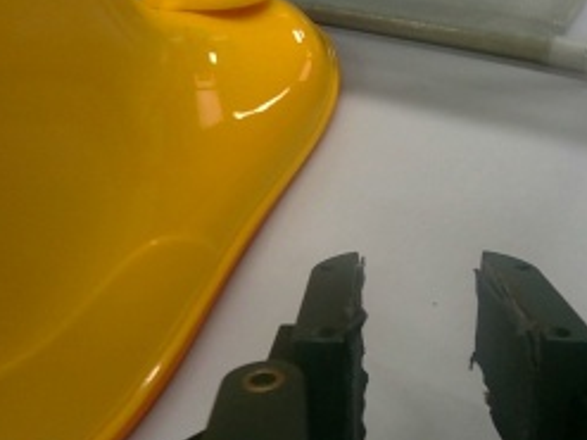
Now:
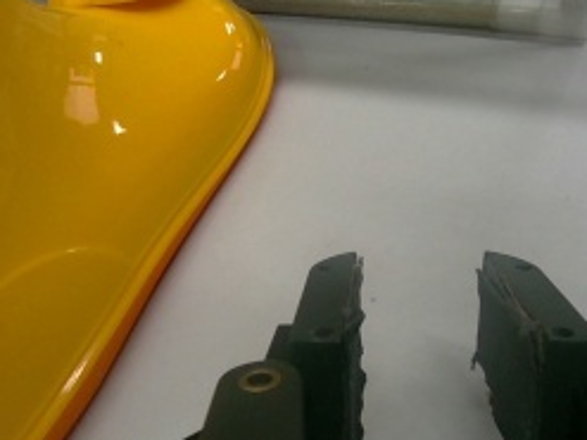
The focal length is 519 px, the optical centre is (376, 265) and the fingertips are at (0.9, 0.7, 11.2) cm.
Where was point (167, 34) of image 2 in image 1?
[247, 41]
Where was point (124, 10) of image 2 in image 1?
[212, 16]
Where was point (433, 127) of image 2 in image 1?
[486, 149]
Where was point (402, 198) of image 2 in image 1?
[457, 213]
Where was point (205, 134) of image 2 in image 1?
[275, 137]
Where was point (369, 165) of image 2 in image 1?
[426, 179]
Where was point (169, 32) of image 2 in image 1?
[250, 39]
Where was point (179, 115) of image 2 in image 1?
[251, 116]
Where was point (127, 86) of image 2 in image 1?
[211, 87]
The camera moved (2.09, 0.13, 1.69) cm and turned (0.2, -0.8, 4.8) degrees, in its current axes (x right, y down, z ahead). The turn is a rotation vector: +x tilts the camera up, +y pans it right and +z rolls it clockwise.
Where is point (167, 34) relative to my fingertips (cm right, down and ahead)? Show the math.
Same point in image 1: (247, 41)
Lens distortion: small
Corrected for the turn = (247, 41) rotated by (-0.2, 0.8, -4.8) degrees = (237, 55)
Disparity in x = 237 − 167 = 70 px
Pixels from centre = 237 − 376 = -139 px
Depth = (focal length × move right − pixels from centre × move ahead) ÷ disparity = (519 × 2.09 − (-139) × 1.69) ÷ 70 = (1084.71 − (-234.91)) ÷ 70 = 1319.62 ÷ 70 = 18.9 cm
Right of the camera = (x − centre x) × depth ÷ focal length = (167 − 376) × 18.9 ÷ 519 = -7.6 cm
Down from the camera = (y − centre y) × depth ÷ focal length = (34 − 265) × 18.9 ÷ 519 = -8.4 cm
From the fingertips = (right, down, depth) − fingertips = (-7.6, -8.4, 18.9) − (0.9, 0.7, 11.2) = (-8.5, -9.1, 7.7) cm
Would closing now pinch that exact spot? no
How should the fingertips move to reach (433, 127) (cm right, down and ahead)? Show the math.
Same point in image 1: (486, 149)
Lens distortion: small
Corrected for the turn = (486, 149) rotated by (-0.2, 0.8, -4.8) degrees = (483, 141)
Disparity in x = 483 − 433 = 50 px
Pixels from centre = 483 − 376 = 107 px
Depth = (focal length × move right − pixels from centre × move ahead) ÷ disparity = (519 × 2.09 − 107 × 1.69) ÷ 50 = (1084.71 − 180.83) ÷ 50 = 903.88 ÷ 50 = 18.1 cm
Right of the camera = (x − centre x) × depth ÷ focal length = (433 − 376) × 18.1 ÷ 519 = 2.0 cm
Down from the camera = (y − centre y) × depth ÷ focal length = (127 − 265) × 18.1 ÷ 519 = -4.8 cm
From the fingertips = (right, down, depth) − fingertips = (2.0, -4.8, 18.1) − (0.9, 0.7, 11.2) = (1.1, -5.5, 6.9) cm
Would closing now pinch that exact spot? no
